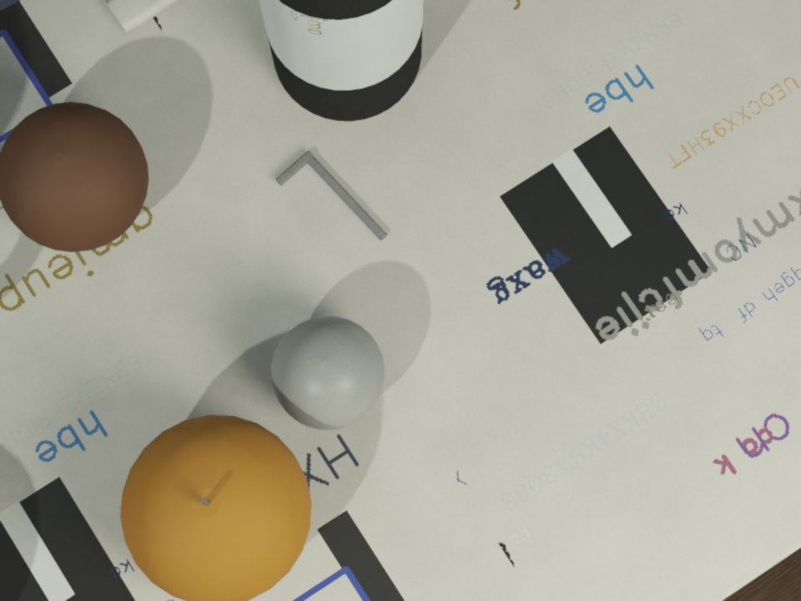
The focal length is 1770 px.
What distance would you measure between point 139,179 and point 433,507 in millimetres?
166

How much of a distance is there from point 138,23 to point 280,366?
158mm

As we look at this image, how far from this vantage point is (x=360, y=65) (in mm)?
640

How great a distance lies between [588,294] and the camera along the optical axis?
69.1 centimetres

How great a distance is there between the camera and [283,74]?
26.98 inches

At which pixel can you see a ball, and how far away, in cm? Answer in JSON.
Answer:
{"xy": [328, 372], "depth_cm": 64.2}

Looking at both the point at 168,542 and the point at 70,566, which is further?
the point at 70,566

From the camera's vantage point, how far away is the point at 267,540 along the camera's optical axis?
2.025ft

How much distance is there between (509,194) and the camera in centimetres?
69.9

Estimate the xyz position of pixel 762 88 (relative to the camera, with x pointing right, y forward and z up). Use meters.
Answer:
(0.144, 0.707, 0.085)

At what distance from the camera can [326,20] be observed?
23.32 inches

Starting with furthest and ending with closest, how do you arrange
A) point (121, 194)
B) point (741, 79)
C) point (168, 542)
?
point (741, 79) > point (121, 194) > point (168, 542)

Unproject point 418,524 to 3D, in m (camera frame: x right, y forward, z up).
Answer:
(0.007, 0.673, -0.085)

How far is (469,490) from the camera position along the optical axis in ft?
2.217

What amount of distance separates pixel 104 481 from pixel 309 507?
8.9 cm

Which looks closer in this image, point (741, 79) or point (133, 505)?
point (133, 505)

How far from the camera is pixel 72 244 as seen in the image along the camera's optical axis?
66.0cm

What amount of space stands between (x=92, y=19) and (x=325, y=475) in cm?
20.7
